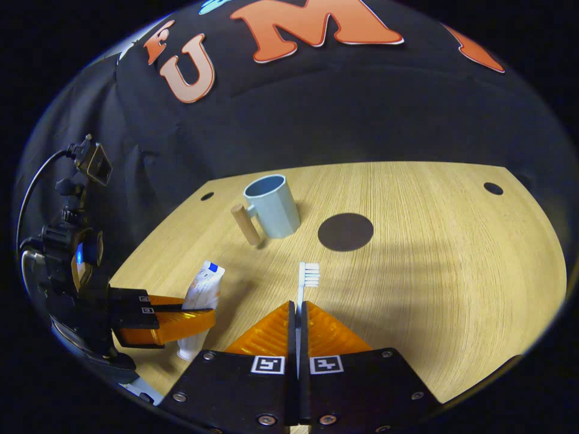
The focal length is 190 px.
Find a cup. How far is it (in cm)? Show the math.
Location: (267, 194)
Edge pixels: (235, 220), (293, 200)
Span in the image = √((293 − 235)² + (220 − 200)²) = 61 px
True span ≈ 9.5 cm
Depth = focal length × true span / span in the image = 190 × 9.5 / 61 = 29.6 cm
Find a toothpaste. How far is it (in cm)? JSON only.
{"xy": [203, 293], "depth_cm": 18.3}
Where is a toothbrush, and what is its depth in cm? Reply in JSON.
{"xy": [307, 267], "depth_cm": 15.0}
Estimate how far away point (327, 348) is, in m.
0.079
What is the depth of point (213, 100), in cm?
43.0
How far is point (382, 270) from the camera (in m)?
0.225
